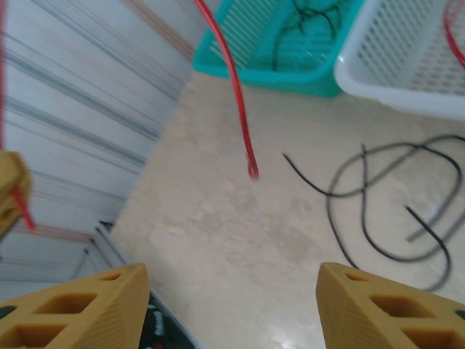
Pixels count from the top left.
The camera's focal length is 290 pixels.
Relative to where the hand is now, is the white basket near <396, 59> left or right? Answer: right
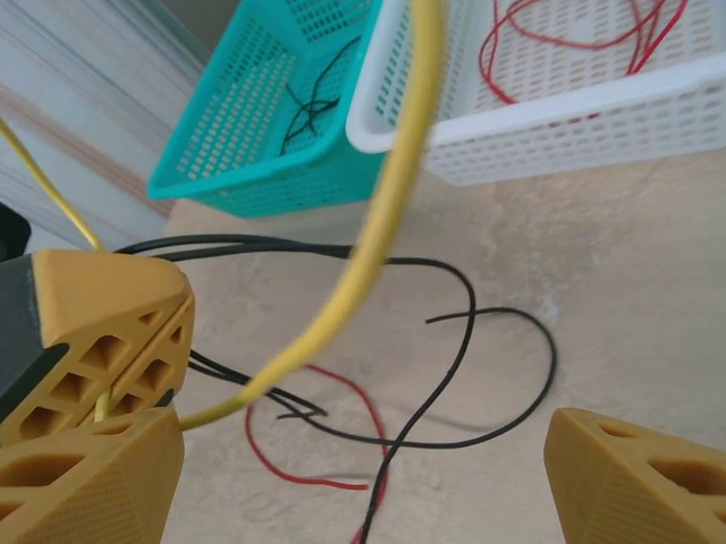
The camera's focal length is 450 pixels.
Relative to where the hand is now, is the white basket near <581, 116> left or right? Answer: right
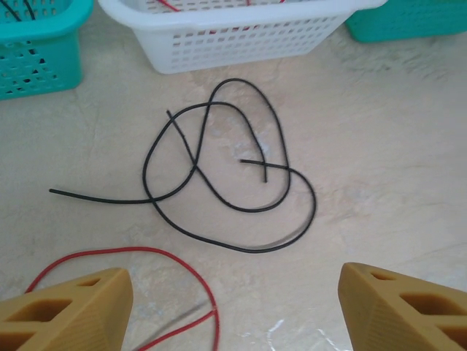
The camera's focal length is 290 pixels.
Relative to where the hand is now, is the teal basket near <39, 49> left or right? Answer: left
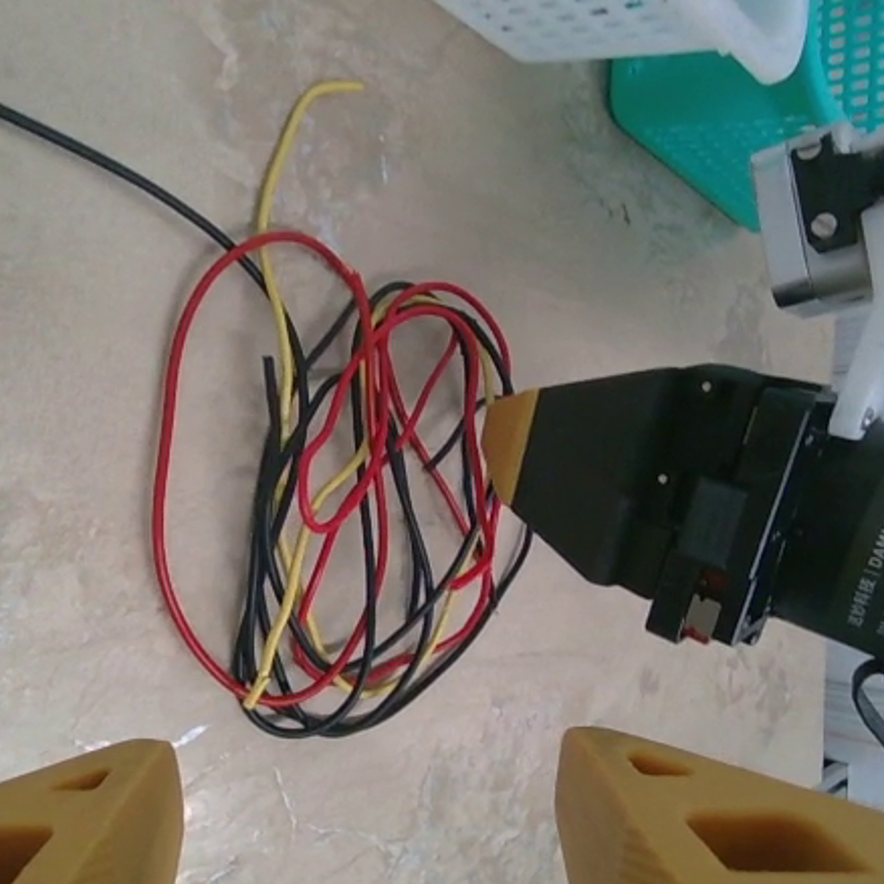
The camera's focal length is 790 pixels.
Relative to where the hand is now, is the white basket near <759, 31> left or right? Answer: right
